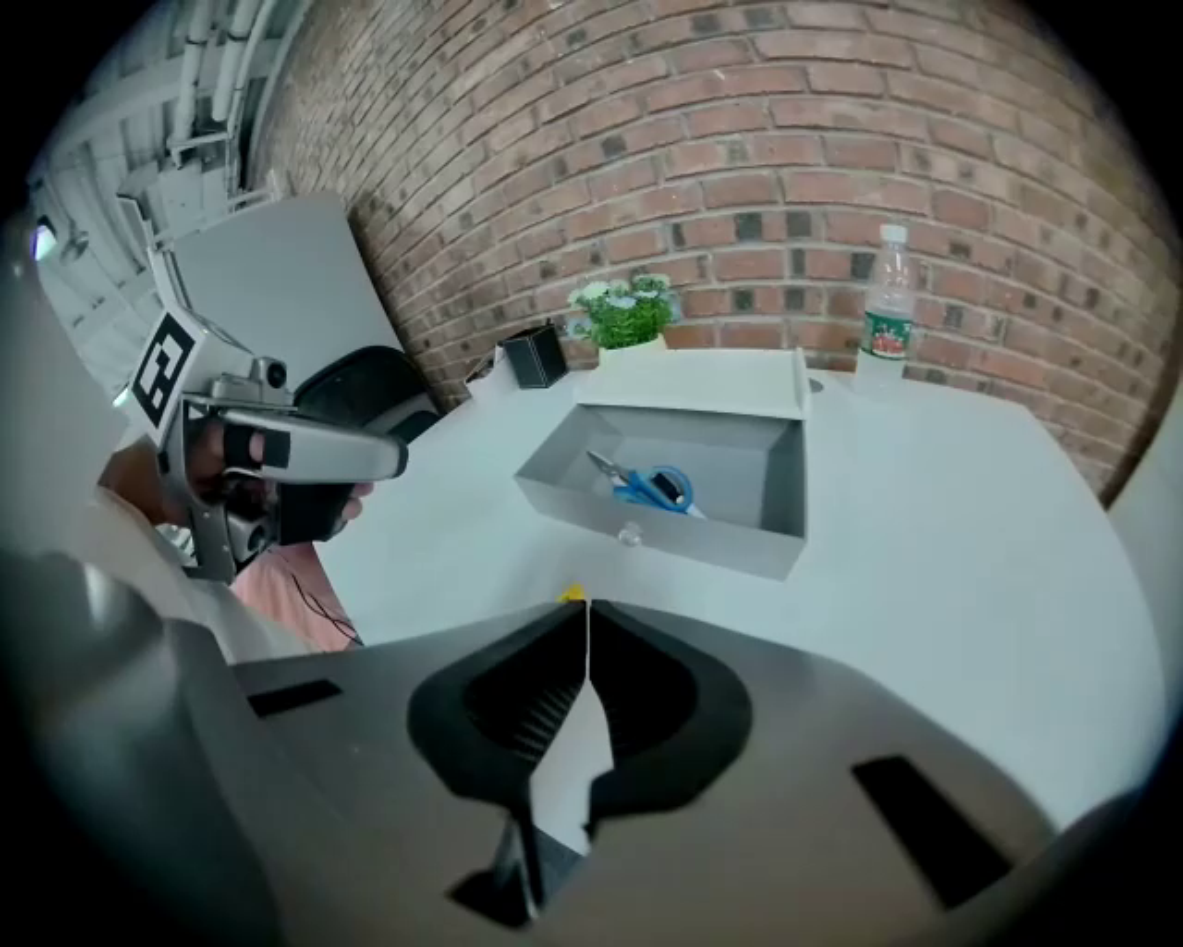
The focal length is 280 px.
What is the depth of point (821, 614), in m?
0.145
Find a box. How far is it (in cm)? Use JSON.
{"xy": [742, 461], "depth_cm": 26.1}
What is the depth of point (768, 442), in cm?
25.1
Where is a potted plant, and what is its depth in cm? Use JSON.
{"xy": [631, 313], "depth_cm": 39.8}
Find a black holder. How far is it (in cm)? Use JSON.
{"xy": [531, 350], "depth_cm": 53.0}
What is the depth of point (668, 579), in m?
0.202
